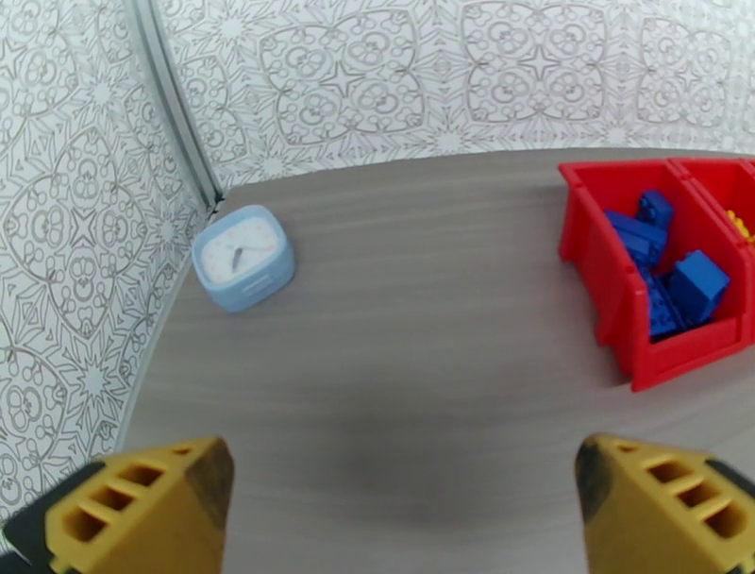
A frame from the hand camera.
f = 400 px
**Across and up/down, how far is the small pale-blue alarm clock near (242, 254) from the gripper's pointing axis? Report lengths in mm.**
Left by 141 millimetres and down by 57 millimetres.

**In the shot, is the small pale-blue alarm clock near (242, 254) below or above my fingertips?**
Above.

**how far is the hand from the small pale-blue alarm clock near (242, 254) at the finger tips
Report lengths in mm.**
300 millimetres.

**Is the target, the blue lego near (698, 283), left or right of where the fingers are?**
Right.

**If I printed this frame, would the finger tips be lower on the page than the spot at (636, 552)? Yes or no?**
No.

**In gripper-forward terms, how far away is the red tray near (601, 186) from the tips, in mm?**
242 millimetres.

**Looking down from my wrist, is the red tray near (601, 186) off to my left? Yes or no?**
No.

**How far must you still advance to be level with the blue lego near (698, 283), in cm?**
12.9 centimetres.

